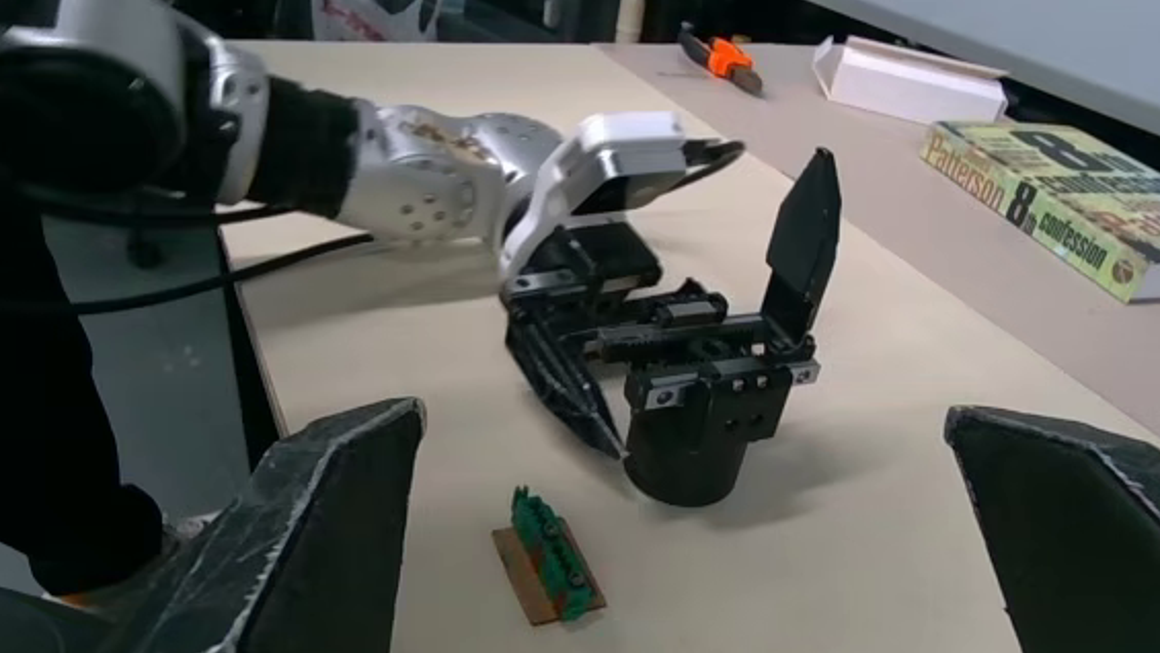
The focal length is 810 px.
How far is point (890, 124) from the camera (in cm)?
78.1
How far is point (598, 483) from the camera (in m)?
0.304
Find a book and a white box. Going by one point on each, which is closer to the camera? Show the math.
Book: at (1150, 239), depth ~ 54.6 cm
White box: at (885, 79), depth ~ 78.8 cm
Depths: 54.6 < 78.8
Closer: book
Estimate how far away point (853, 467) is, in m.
0.338
